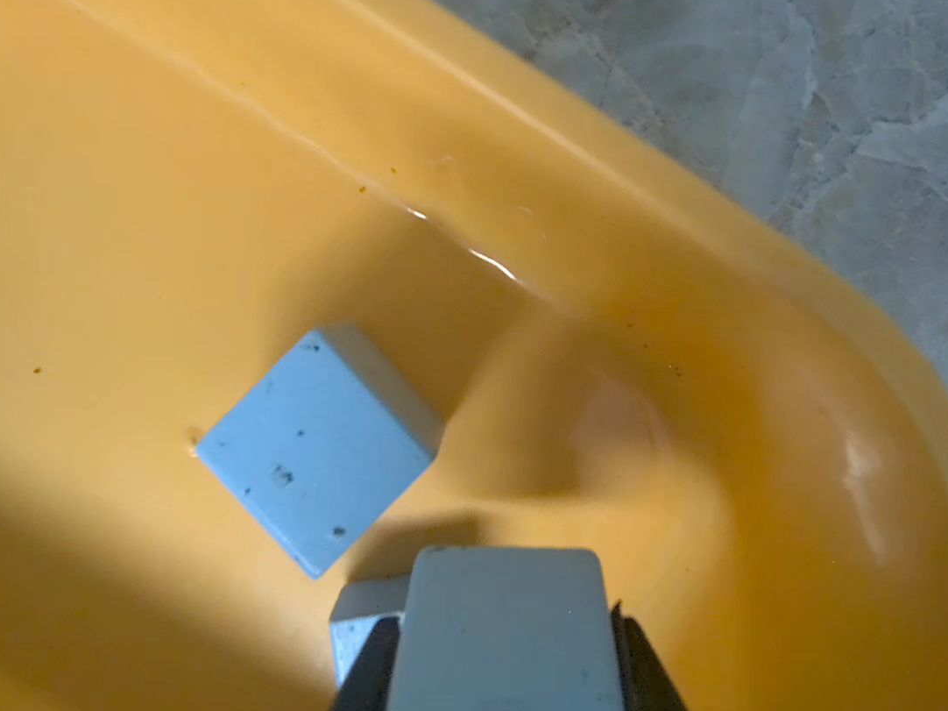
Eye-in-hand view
Measured from the fingertips, the blue block @ (x=327, y=442) is 42 mm away.
